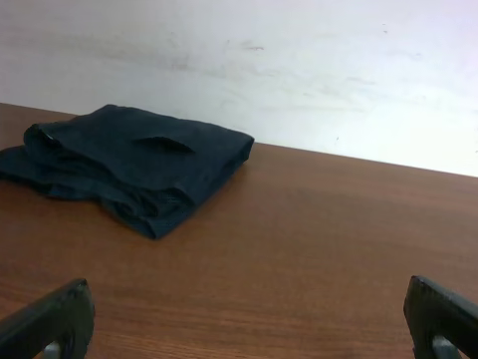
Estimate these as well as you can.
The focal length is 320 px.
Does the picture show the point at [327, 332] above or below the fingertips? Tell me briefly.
The point at [327, 332] appears below the fingertips in the picture.
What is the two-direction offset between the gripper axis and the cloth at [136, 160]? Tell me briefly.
Go 15.2 cm left and 9.0 cm down.
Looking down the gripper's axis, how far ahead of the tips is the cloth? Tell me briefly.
32.1 cm forward.
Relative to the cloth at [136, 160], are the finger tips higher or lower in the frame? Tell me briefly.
In the frame, the finger tips appear lower than the cloth at [136, 160].
